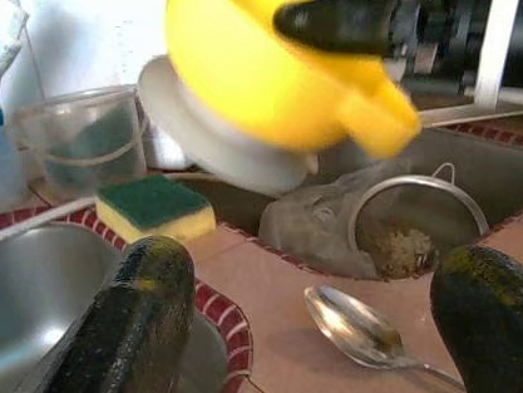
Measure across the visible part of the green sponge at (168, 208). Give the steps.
Physical size: about 10.4 cm
Opposite edges: (95, 210), (212, 207)
Size in the image = sqrt((212 - 95)^2 + (210 - 207)^2) = 117 px
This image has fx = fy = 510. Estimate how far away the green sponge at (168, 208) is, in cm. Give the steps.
Depth = focal length * physical size / size in the image = 510 * 10.4 / 117 = 45.3 cm
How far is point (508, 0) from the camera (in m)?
0.206
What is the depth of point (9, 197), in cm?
47.9
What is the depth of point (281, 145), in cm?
22.2
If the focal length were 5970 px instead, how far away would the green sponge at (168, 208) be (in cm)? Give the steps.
Depth = focal length * physical size / size in the image = 5970 * 10.4 / 117 = 530.7 cm
